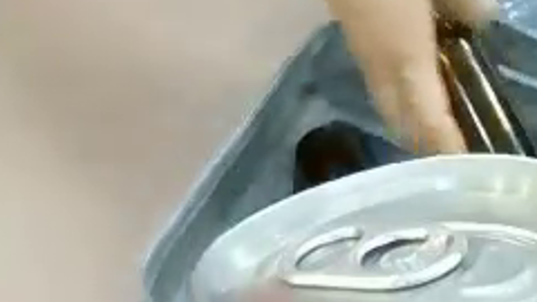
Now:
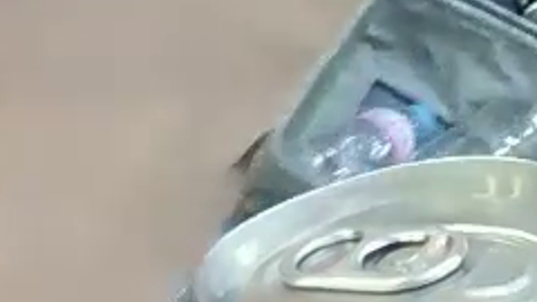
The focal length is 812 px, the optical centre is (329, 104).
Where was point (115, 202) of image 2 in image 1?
[242, 22]
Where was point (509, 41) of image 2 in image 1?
out of view
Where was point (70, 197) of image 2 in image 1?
[205, 21]
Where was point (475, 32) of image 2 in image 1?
out of view
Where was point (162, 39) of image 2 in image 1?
out of view
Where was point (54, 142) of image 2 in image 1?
out of view
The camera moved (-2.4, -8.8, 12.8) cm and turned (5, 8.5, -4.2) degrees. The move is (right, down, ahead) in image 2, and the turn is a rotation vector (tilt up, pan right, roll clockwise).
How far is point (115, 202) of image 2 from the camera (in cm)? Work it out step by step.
Same point in image 1: (242, 22)
Lens distortion: too large to triangulate
Estimated depth ≈ 54.9 cm
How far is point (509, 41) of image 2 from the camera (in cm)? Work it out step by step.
Same point in image 1: out of view, so can't triangulate
Estimated depth ≈ 70.1 cm
